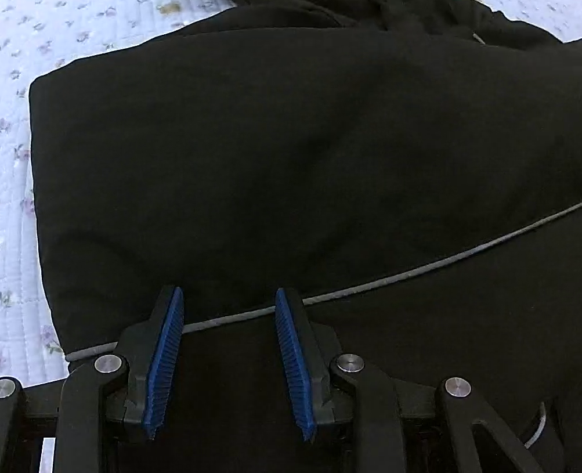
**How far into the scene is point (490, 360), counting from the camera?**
5.1 in

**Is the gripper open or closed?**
The gripper is open, with a gap between its two fingers.

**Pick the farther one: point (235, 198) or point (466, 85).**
Point (466, 85)

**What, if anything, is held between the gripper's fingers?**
Nothing clearly gripped

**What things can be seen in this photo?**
A dark garment-like piece of fabric with light piping, a pale floral quilted cloth, and a black gripper with blue finger pads are in view.

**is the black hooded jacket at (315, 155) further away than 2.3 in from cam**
Yes

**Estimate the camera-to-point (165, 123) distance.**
5.3 in

